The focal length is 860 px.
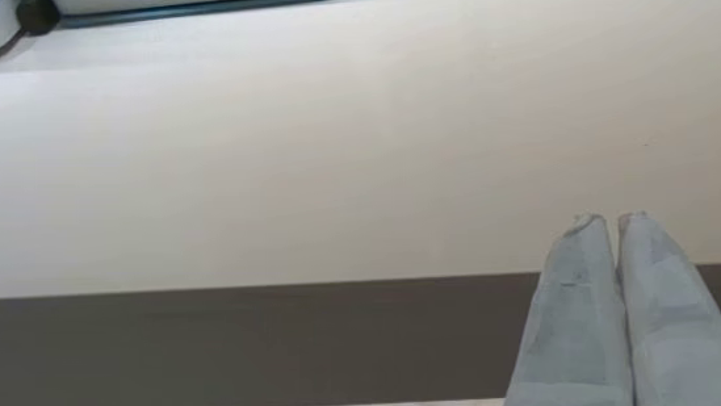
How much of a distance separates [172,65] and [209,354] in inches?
8.88

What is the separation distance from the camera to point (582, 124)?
473mm

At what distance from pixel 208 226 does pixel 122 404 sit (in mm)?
120

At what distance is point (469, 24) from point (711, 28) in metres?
0.16

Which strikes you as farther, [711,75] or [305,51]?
[305,51]

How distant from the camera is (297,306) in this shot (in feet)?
1.39

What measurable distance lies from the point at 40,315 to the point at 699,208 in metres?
0.33

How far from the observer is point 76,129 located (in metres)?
0.56

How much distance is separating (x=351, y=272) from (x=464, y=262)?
0.175 ft

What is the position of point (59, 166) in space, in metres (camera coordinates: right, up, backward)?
(-0.165, 0.019, -0.531)

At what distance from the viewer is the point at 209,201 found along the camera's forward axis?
479 millimetres

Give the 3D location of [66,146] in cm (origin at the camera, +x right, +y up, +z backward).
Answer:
(-16.6, 3.1, -54.7)

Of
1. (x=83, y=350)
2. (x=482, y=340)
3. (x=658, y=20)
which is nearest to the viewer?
(x=482, y=340)

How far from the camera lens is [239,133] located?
0.53 m

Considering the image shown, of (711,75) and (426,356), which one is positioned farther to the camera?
(711,75)

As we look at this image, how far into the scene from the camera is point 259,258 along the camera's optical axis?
0.43 meters

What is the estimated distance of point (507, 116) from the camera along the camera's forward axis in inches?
19.38

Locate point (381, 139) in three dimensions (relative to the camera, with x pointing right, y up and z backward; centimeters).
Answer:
(1.3, 3.5, -49.5)

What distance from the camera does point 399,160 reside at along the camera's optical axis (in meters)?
0.48

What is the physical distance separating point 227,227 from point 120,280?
0.06 m

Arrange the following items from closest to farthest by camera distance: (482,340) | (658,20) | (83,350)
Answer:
(482,340) < (83,350) < (658,20)

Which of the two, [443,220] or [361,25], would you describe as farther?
[361,25]

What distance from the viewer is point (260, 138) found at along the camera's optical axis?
516 mm
